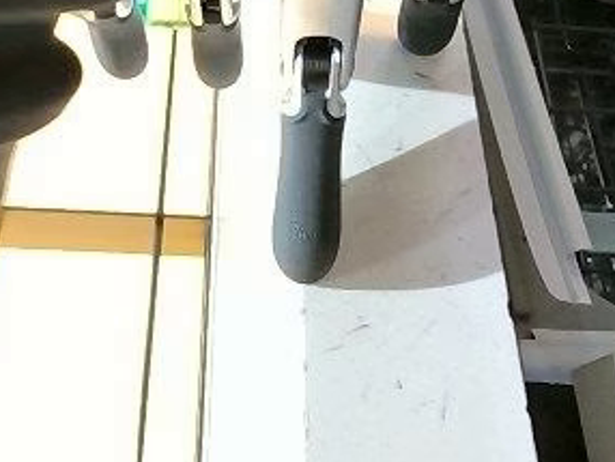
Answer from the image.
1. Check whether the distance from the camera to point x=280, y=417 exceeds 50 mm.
Yes
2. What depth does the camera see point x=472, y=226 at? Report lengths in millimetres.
About 127 mm
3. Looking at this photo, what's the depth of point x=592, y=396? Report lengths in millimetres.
About 149 mm
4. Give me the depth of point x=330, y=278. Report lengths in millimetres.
About 114 mm
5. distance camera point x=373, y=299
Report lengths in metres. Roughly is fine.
About 0.11 m
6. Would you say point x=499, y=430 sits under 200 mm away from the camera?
Yes
